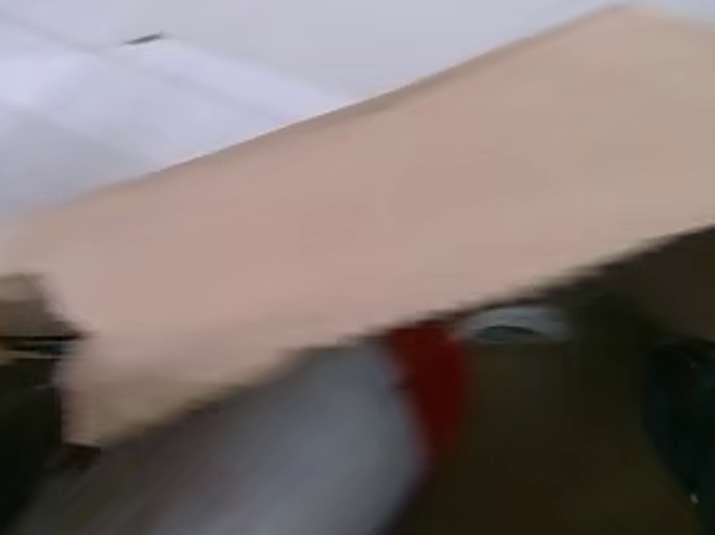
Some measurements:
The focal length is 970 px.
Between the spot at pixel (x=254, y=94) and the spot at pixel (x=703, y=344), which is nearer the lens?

spot at pixel (x=703, y=344)

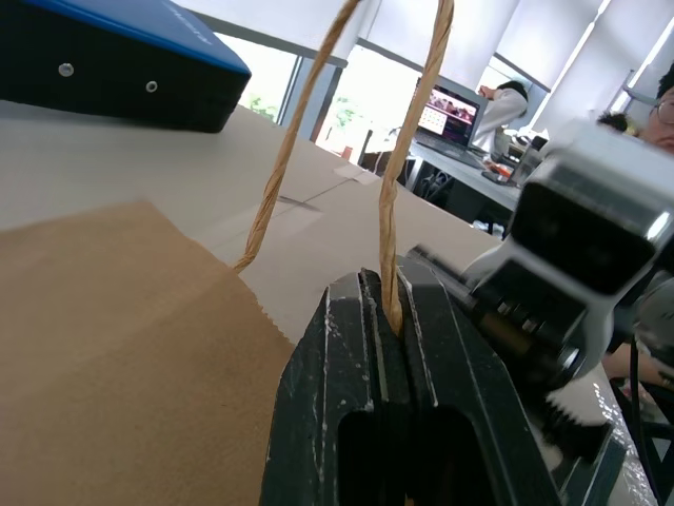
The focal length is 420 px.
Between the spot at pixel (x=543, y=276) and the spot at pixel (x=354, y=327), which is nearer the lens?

spot at pixel (x=354, y=327)

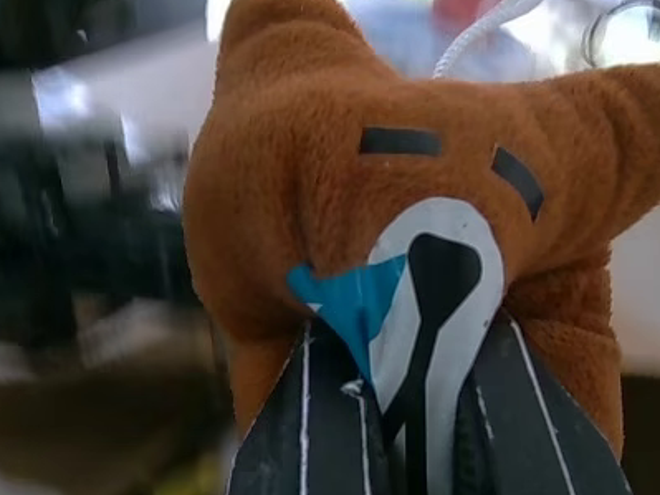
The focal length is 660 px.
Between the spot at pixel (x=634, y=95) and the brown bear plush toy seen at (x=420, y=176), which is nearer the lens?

brown bear plush toy seen at (x=420, y=176)

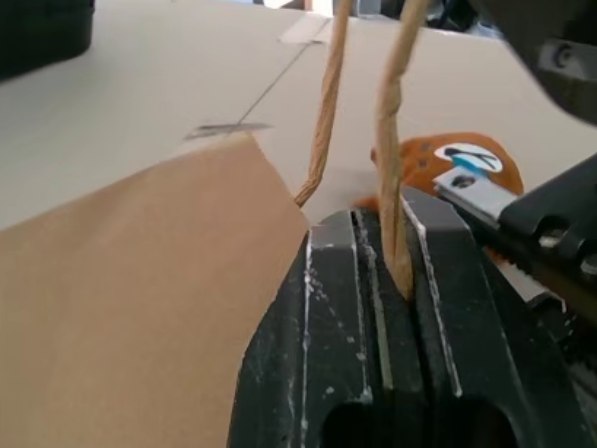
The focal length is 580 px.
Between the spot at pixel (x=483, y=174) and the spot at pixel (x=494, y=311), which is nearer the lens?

spot at pixel (x=494, y=311)

